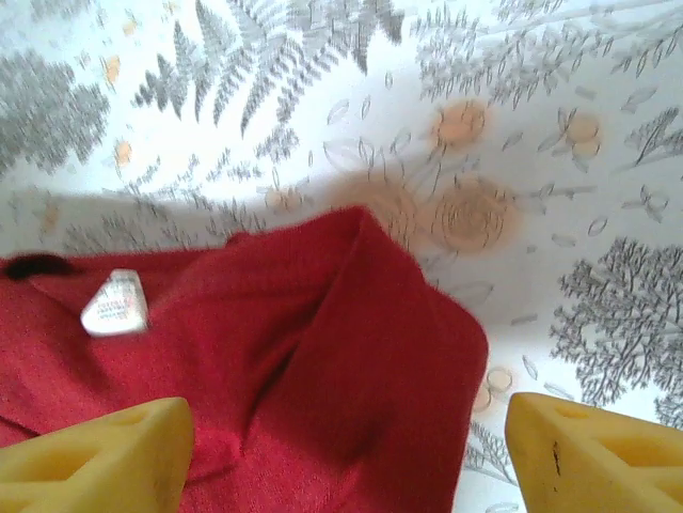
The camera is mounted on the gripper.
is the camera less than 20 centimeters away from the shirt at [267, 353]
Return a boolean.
true
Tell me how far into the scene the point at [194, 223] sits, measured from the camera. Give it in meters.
0.21
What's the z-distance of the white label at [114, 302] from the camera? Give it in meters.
0.14
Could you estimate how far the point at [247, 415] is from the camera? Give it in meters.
0.11
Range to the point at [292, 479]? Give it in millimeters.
104
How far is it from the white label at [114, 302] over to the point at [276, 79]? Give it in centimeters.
13
